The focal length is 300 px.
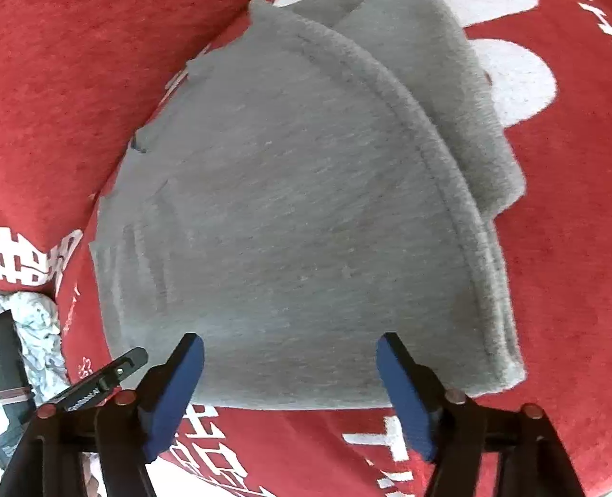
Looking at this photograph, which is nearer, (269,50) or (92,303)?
(269,50)

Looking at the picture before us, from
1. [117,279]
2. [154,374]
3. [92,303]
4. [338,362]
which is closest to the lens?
[154,374]

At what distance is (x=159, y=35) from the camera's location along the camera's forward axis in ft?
0.69

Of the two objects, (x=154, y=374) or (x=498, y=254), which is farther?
(x=498, y=254)

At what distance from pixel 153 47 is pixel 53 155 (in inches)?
7.87

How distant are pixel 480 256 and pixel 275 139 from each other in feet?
0.47

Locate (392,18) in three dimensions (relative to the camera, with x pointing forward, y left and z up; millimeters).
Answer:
(138, -56, 144)

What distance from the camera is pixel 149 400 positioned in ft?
0.22

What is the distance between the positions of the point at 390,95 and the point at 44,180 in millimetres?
452

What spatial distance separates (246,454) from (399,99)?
0.29 m

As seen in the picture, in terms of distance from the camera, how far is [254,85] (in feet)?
0.65

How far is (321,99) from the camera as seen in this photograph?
0.551 feet

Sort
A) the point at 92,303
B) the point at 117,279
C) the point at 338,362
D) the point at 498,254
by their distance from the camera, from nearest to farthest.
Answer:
1. the point at 498,254
2. the point at 338,362
3. the point at 117,279
4. the point at 92,303

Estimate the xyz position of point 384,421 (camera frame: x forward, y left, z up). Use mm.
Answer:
(144, -46, -98)

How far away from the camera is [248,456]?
0.702 feet

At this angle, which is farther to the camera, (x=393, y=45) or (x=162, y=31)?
(x=162, y=31)

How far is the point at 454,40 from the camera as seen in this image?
11.7 centimetres

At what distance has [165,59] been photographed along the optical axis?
0.811ft

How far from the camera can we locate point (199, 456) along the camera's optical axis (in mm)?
271

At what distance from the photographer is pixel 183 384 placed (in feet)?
0.29

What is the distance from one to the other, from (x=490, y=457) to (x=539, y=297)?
3.74 inches

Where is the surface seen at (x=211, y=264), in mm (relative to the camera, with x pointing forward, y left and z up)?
(215, 71, -11)

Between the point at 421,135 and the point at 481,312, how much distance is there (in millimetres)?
88
